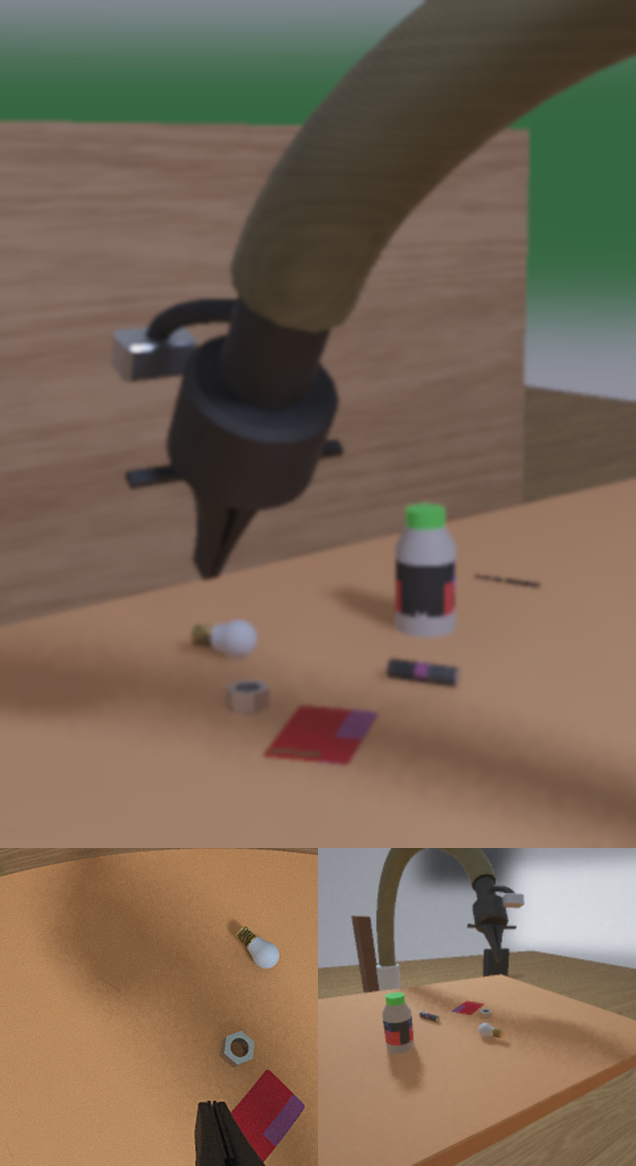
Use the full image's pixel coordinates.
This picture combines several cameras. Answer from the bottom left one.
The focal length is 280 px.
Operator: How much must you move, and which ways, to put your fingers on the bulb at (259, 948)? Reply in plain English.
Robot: 3.0 inches right, 2.4 inches up and 6.5 inches forward in the hand's frame.
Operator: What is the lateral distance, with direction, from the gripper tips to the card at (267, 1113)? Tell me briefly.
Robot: 3.0 inches right, approximately.
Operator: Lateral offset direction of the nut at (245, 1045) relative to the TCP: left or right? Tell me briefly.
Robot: My answer: right.
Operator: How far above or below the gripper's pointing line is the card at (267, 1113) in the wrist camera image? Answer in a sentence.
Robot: The card at (267, 1113) is 2.9 inches down.
